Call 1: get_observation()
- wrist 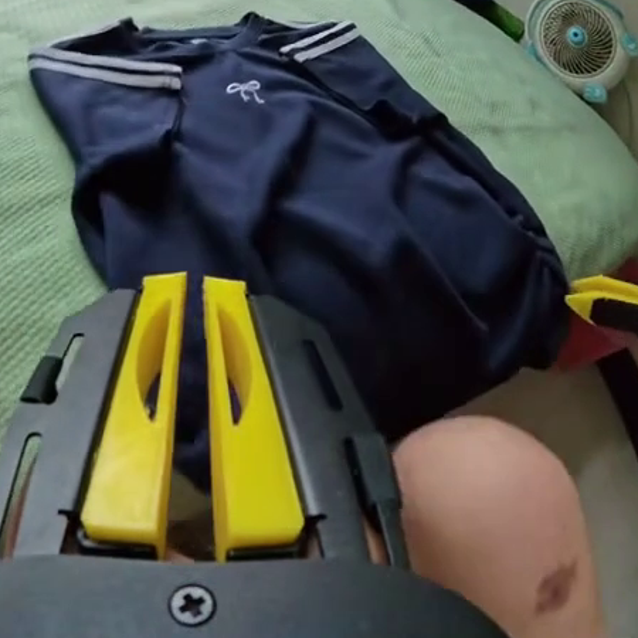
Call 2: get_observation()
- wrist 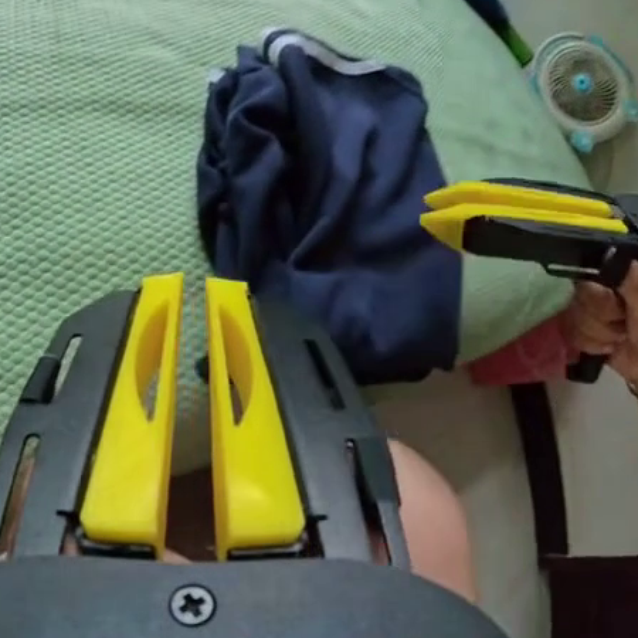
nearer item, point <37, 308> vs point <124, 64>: point <37, 308>
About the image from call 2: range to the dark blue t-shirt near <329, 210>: 32 centimeters
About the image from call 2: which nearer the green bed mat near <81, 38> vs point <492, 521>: the green bed mat near <81, 38>
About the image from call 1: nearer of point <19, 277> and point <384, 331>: point <19, 277>
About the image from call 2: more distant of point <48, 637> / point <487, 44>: point <487, 44>
